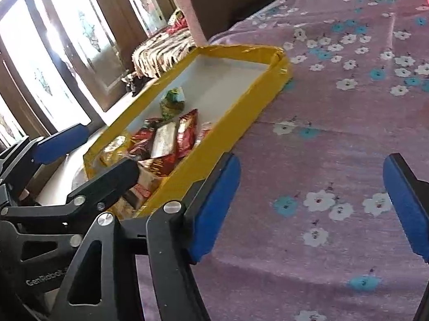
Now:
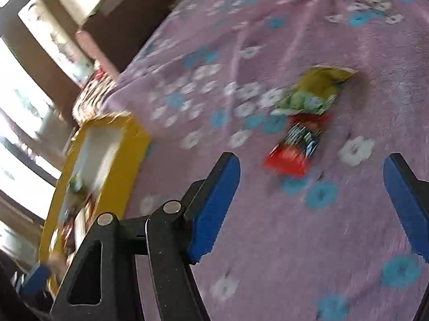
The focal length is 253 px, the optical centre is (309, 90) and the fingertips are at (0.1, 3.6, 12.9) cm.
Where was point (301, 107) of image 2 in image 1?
out of view
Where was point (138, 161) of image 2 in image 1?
[276, 91]
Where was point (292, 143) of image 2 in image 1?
out of view
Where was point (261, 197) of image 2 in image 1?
[426, 132]
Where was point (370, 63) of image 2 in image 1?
out of view
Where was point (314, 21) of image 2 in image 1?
out of view
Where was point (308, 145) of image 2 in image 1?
out of view
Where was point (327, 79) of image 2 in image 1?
out of view
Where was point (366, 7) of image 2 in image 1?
out of view
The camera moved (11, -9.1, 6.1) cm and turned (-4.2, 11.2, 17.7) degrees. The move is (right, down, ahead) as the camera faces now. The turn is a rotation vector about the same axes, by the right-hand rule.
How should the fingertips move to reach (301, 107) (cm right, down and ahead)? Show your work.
Same point in image 1: out of view, so can't triangulate
Depth ≈ 21.0 cm
Right of the camera = (x - centre x) * depth / focal length = (301 - 309) * 21.0 / 253 = -0.7 cm
Down from the camera = (y - centre y) * depth / focal length = (107 - 90) * 21.0 / 253 = 1.4 cm
Offset = (right, down, depth) - fingertips = (-0.7, 1.4, 21.0) - (0.1, 3.6, 12.9) = (-0.8, -2.2, 8.1) cm
If I closed now, would that point be between the fingertips? no
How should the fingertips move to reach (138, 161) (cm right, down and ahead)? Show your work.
Same point in image 1: (276, 91)
Lens distortion: too large to triangulate
Depth ≈ 25.8 cm
Right of the camera ≈ -21.8 cm
Down from the camera ≈ 9.1 cm
Offset = (right, down, depth) - fingertips = (-21.8, 9.1, 25.8) - (0.1, 3.6, 12.9) = (-21.9, 5.5, 12.9) cm
If I closed now, would that point be between the fingertips? no
